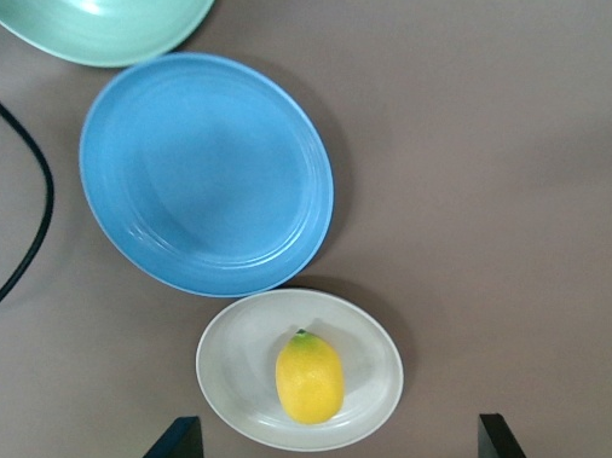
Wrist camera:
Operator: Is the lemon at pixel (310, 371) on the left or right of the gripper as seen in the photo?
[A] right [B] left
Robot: B
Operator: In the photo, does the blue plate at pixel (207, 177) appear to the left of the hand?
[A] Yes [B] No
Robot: A
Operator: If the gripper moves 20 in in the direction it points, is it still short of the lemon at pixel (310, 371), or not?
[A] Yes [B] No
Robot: B
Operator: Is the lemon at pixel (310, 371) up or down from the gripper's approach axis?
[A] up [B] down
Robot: B
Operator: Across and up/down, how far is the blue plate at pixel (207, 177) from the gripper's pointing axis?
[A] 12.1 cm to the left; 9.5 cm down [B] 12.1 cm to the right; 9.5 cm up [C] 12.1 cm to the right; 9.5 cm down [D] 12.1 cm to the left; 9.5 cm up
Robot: D
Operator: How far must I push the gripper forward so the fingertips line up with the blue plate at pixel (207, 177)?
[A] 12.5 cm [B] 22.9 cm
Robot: B
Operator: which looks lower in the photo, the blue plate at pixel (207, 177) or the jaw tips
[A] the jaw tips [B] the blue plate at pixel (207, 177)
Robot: A
